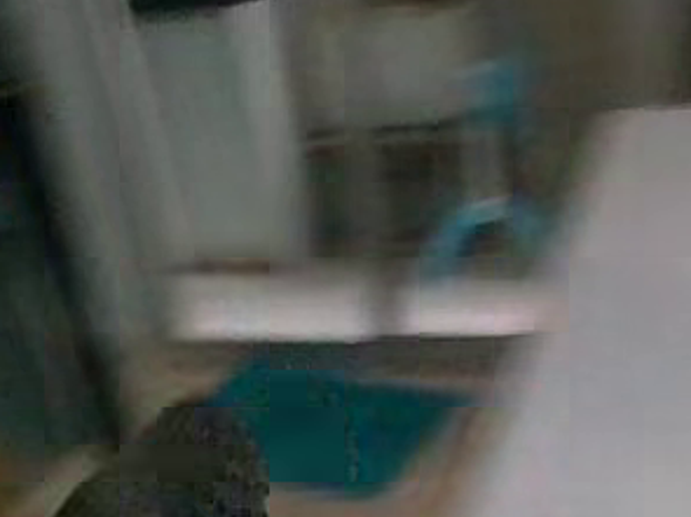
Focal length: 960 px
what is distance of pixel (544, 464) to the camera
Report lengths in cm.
30.8 cm.

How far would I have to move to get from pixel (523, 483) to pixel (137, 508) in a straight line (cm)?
About 24.3 cm apart.

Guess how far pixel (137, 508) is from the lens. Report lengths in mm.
I'd estimate 75 mm.

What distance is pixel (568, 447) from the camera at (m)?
The camera is 0.314 m from pixel (568, 447).

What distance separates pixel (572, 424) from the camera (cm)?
32.8 cm from the camera.

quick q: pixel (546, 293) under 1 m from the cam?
yep

